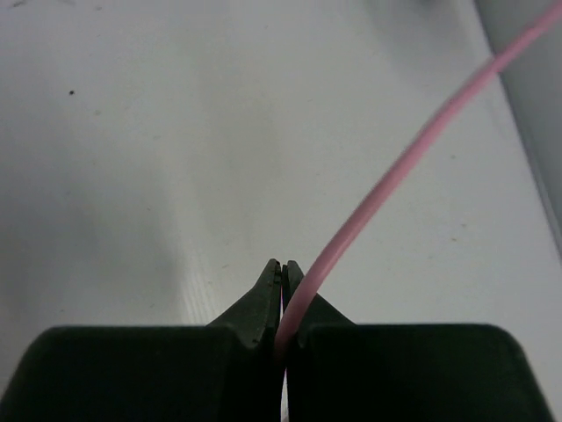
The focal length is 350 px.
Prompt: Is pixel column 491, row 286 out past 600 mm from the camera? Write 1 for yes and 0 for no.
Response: 0

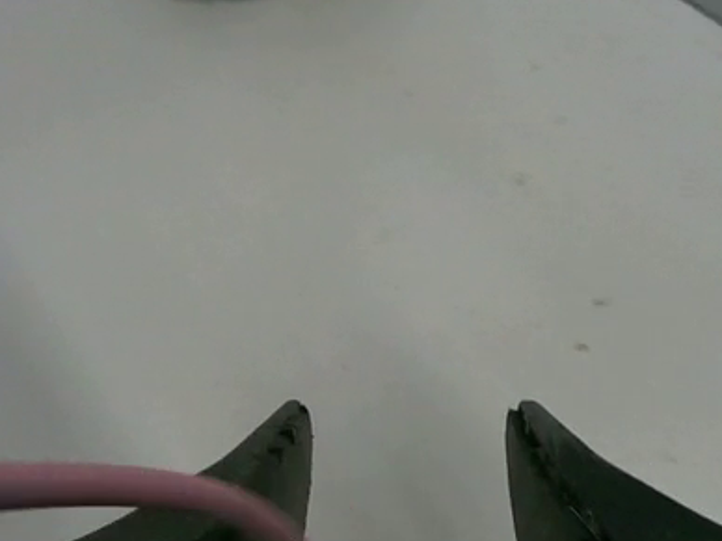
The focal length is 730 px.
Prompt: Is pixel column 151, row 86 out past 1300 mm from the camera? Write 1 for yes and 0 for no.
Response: 0

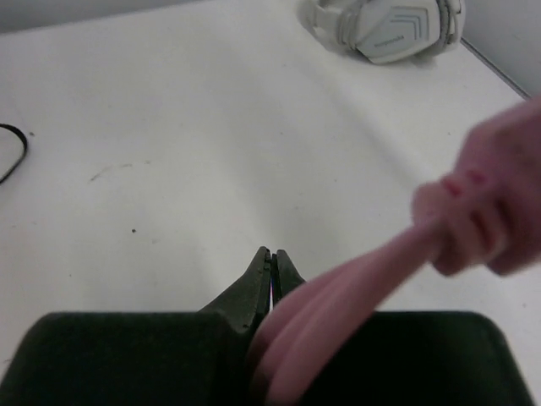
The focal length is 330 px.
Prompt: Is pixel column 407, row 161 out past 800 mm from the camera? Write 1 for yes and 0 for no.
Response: 0

